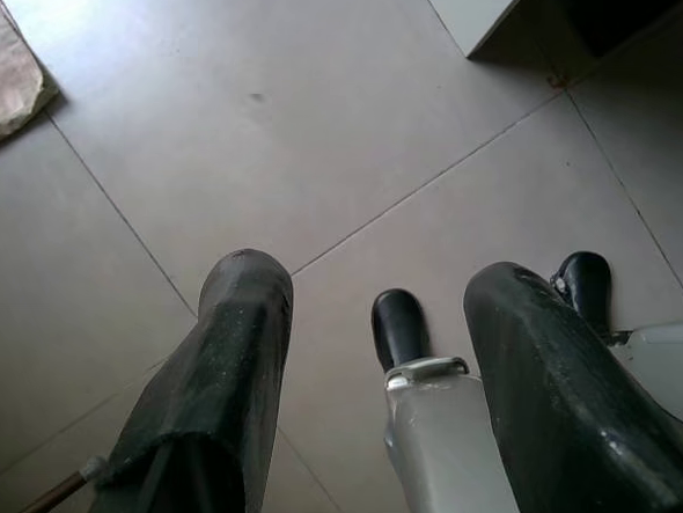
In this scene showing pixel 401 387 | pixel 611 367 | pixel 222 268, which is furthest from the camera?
pixel 401 387

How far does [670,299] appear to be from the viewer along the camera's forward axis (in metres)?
0.640

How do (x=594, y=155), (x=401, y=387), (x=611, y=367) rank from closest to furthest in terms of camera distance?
1. (x=611, y=367)
2. (x=401, y=387)
3. (x=594, y=155)

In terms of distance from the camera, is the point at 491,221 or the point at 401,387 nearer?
the point at 401,387

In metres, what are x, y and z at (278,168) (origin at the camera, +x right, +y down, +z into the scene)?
(-0.085, -0.118, 0.636)

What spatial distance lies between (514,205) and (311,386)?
378 millimetres

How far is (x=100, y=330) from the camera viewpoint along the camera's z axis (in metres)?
0.669

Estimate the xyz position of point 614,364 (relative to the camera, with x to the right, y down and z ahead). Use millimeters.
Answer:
(37, 15, 62)

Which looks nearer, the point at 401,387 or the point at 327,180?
the point at 401,387

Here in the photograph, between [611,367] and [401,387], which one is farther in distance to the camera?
[401,387]

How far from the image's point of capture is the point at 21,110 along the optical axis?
0.625 m

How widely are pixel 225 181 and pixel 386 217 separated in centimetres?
22.4

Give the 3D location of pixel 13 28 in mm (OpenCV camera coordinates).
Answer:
(-427, -297, 619)

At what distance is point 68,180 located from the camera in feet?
2.117

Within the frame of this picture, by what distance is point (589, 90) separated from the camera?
0.613 meters

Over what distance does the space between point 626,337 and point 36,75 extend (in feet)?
2.628

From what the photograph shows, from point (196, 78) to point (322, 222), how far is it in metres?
0.254

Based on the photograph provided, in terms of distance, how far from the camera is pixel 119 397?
68.0 cm

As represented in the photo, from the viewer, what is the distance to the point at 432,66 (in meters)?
0.616

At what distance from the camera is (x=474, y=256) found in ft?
2.109

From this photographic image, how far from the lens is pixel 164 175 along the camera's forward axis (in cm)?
64.1

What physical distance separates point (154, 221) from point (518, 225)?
49.8cm

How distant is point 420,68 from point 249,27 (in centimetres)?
23.1
